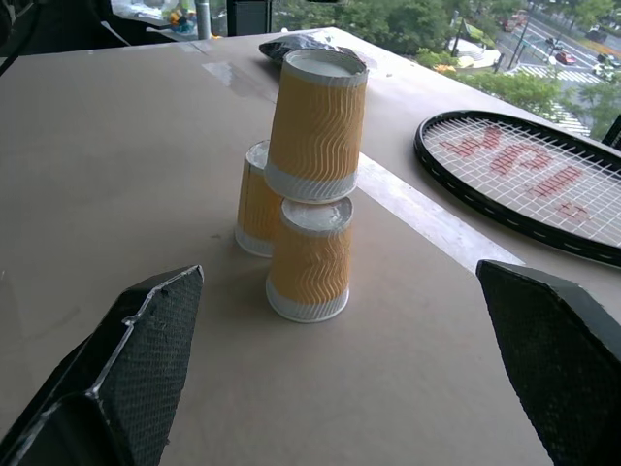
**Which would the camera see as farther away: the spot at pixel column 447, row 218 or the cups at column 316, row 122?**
the spot at pixel column 447, row 218

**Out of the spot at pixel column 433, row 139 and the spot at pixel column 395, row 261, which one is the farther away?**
the spot at pixel column 433, row 139

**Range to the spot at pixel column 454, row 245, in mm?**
362 mm

